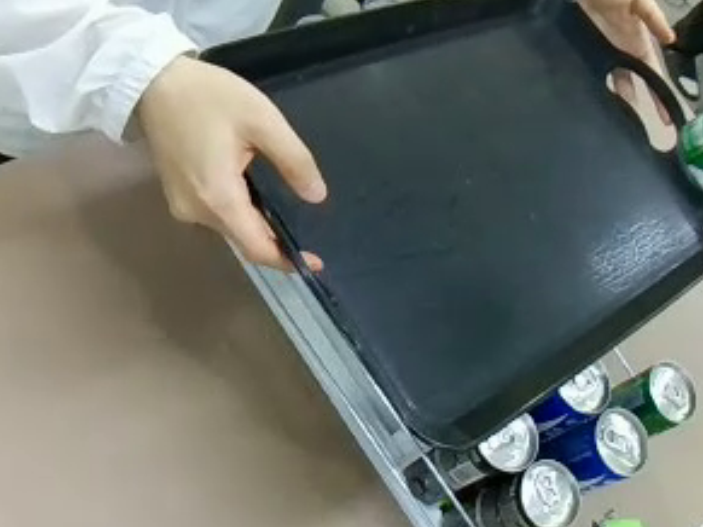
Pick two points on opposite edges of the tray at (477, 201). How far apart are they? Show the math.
Real span: about 29.8 cm
Edge pixels: (364, 13), (603, 354)
Apparent span = sqrt((603 - 364)^2 + (354 - 13)^2) = 416 px
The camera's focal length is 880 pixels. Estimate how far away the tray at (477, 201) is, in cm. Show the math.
Depth = focal length * real span / apparent span = 880 * 29.8 / 416 = 63.0 cm
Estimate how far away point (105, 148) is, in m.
0.72
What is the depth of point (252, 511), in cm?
63.9
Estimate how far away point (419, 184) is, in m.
0.60
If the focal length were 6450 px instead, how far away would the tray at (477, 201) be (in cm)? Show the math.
Depth = focal length * real span / apparent span = 6450 * 29.8 / 416 = 462.0 cm
